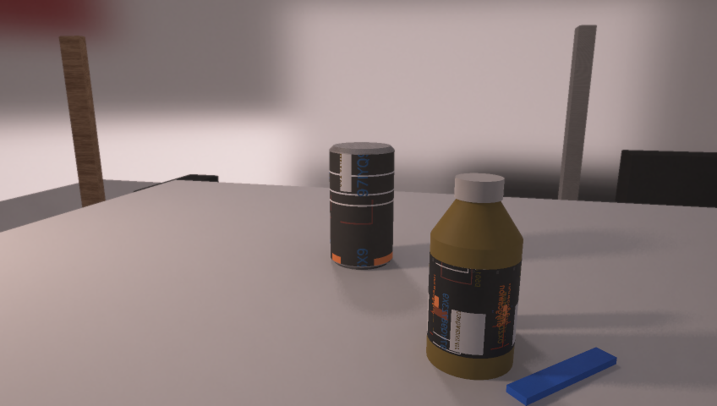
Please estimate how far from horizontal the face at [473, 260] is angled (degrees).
90 deg
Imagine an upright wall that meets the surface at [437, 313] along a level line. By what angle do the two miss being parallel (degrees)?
0 deg
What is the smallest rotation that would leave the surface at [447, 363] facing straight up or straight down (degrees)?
90 deg
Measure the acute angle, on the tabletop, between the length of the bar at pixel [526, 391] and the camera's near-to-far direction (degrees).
60 deg
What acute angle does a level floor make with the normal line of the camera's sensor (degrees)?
13 deg
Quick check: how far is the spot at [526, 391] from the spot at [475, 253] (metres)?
0.086 metres
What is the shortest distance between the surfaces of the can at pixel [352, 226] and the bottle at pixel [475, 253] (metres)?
0.139 metres
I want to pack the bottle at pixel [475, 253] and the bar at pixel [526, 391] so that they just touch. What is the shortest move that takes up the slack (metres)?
0.013 metres
